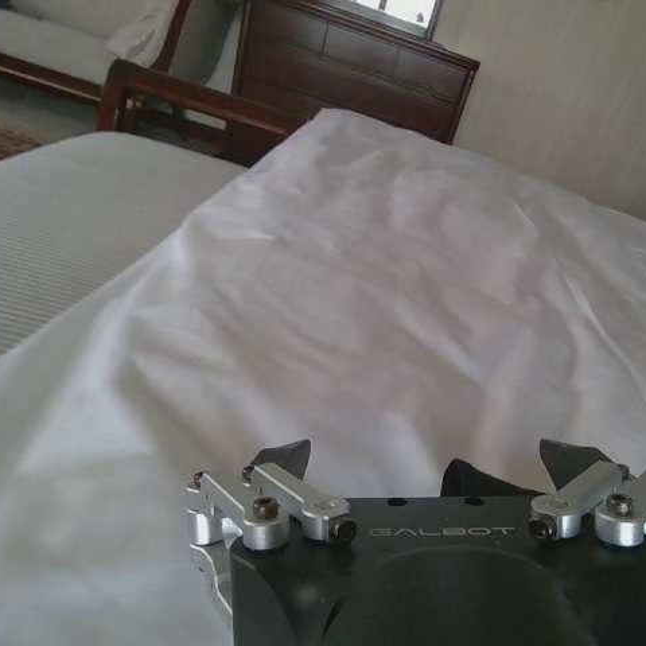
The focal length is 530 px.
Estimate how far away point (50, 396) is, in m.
0.28
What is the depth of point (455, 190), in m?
0.87
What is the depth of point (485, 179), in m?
1.06
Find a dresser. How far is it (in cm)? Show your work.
Position in the image: (311, 54)
Edges: (241, 35), (460, 112)
Size in the image = √((460 − 241)² + (112 − 35)²) = 232 px
Physical size ≈ 113.3 cm
Distance = focal length × physical size / size in the image = 530 × 113.3 / 232 = 258.8 cm
